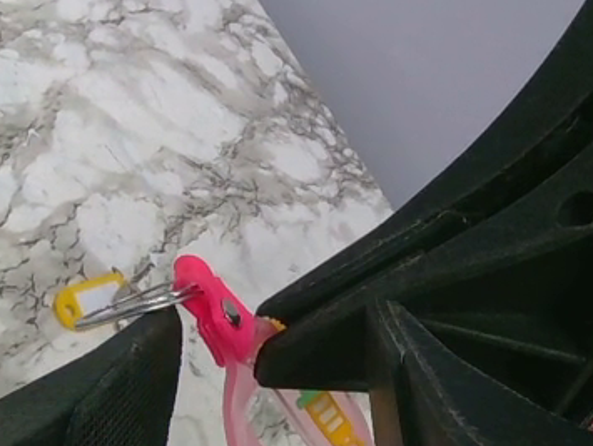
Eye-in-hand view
Q: Give the depth of pixel (167, 12) relative to the camera. Tell me briefly.
A: Its depth is about 52.7 cm.
Q: For this image, is the camera closer to pixel (189, 197) or not, when compared with pixel (5, 344)? (Y/N)
A: N
Q: Work out whether pixel (341, 149) or pixel (217, 411) is the more distant one. Tell me briefly.
A: pixel (341, 149)
Q: Tell me the distance from the viewpoint to pixel (309, 401). Tell me briefly.
A: The depth is 16.9 cm.
Q: Under 30 cm from the camera, pixel (234, 445)? (Y/N)
A: Y
